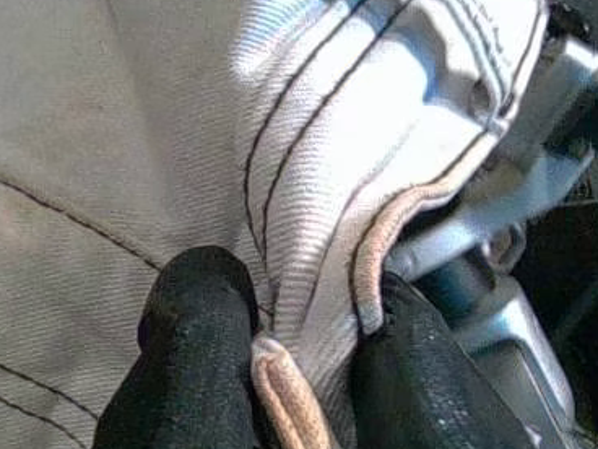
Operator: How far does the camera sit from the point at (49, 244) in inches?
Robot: 4.2 inches
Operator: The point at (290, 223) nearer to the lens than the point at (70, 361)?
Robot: yep
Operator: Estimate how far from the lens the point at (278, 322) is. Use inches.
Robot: 3.0 inches
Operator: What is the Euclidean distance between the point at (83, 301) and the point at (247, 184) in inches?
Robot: 1.5 inches
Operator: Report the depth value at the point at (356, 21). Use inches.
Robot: 3.8 inches
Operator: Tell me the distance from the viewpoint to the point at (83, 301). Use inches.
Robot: 4.1 inches
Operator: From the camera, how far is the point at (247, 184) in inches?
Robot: 3.4 inches
